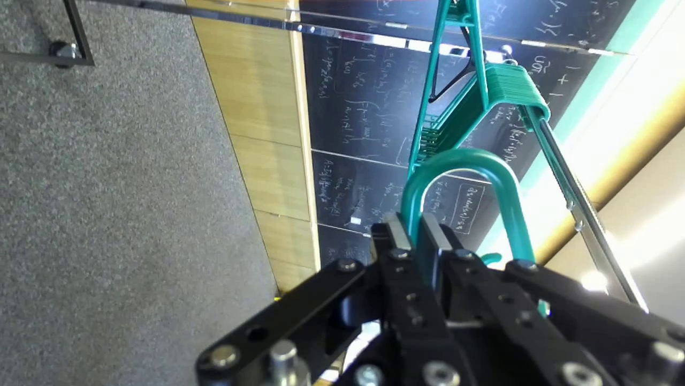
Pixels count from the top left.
**Question:** Which is nearer to the camera, would you say: the surface at (46, 187) or the surface at (363, 287)? Reply in plain English.
**Answer:** In the depth comparison of the surface at (46, 187) and the surface at (363, 287), the closer one is the surface at (363, 287).

**Question:** whats closer to the camera the surface at (630, 169) or the surface at (32, 304)
Reply in plain English.
**Answer:** Comparing how far the surface at (630, 169) and the surface at (32, 304) are from the camera, the nearer is the surface at (32, 304).

**Question:** Compute the norm of the vector from the surface at (297, 154) to the surface at (32, 304). No need to be exact. Reply in plain English.
**Answer:** The distance from the surface at (297, 154) to the surface at (32, 304) is 1.9 meters.

**Question:** Depth difference? the surface at (297, 154) vs. the surface at (343, 53). No need to be exact. Reply in plain English.
**Answer:** How much farther the surface at (297, 154) is than the surface at (343, 53) from the camera: 0.8 meters.

